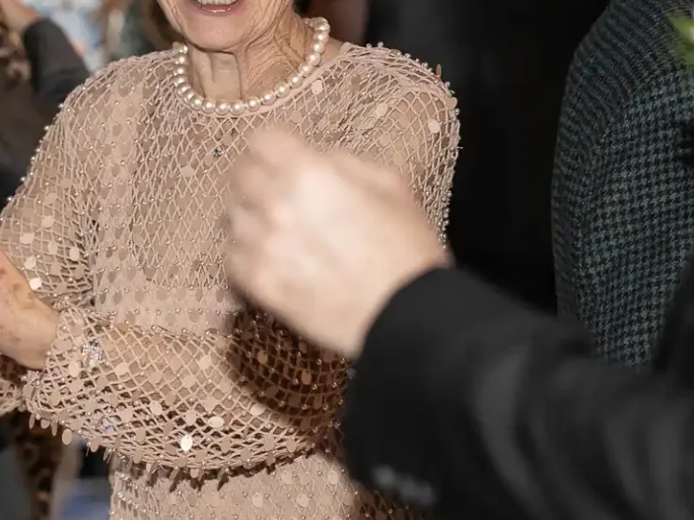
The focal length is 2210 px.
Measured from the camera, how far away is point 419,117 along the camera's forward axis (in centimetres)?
233

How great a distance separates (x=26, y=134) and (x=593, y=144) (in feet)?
3.76

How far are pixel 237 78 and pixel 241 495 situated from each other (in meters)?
0.46

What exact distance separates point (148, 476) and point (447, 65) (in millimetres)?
1961

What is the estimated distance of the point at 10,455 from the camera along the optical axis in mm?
3283

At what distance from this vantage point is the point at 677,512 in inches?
46.2

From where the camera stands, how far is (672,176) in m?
2.18

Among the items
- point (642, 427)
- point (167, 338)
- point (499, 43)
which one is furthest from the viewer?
point (499, 43)

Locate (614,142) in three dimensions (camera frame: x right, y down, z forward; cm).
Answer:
(27, -12, 224)

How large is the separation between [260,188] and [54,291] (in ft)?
3.98

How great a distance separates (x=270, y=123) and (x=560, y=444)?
1.25 metres

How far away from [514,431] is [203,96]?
1.32 metres

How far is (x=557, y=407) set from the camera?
3.97 feet

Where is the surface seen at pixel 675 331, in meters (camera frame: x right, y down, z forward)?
(0.18, 0.04, 1.25)

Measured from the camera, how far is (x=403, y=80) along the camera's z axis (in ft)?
7.77

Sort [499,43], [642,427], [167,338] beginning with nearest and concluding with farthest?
[642,427], [167,338], [499,43]

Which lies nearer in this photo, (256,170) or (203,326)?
(256,170)

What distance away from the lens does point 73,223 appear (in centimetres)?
249

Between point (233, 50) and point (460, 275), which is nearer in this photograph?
point (460, 275)

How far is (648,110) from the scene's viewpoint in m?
2.21

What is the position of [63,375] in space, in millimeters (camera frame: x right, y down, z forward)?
(-279, 114, 2164)

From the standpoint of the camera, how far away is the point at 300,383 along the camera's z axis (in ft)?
7.35
